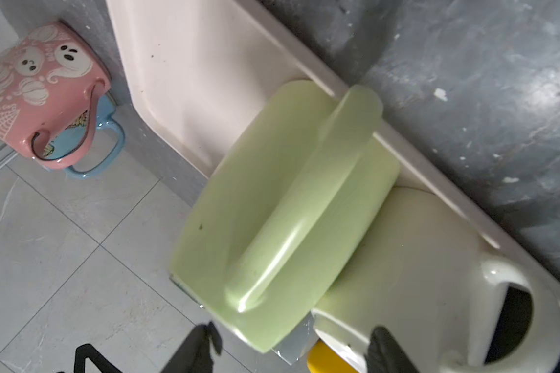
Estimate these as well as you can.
<question>If this photo were converted to a disparity image with closer points shown lighter, which would be lighter, the mug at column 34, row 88 or the handle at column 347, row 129?</question>
<answer>the handle</answer>
<question>Scanning this image left to right, as in English, would you reach the mug before or after the centre?</question>
<answer>before</answer>
<question>Which fits the blank to make this true, farther from or closer to: 'the handle is ___ the camera than the mug'?</question>
<answer>closer to</answer>
<question>Would pushing the mug to the right, as seen from the camera, move it toward the handle?</question>
<answer>yes</answer>
